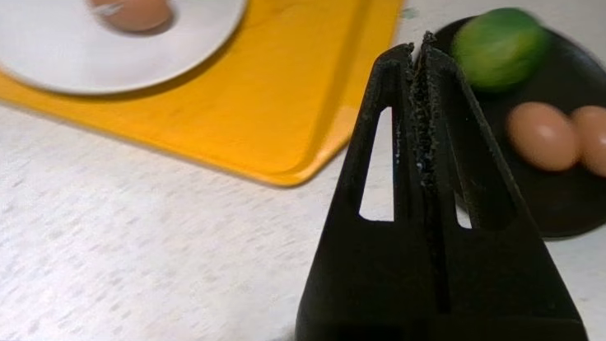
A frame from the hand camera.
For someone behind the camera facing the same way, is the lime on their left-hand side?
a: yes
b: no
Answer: b
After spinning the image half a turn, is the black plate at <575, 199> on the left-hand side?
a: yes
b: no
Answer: a
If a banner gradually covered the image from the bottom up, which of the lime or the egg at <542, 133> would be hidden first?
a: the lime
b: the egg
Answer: b
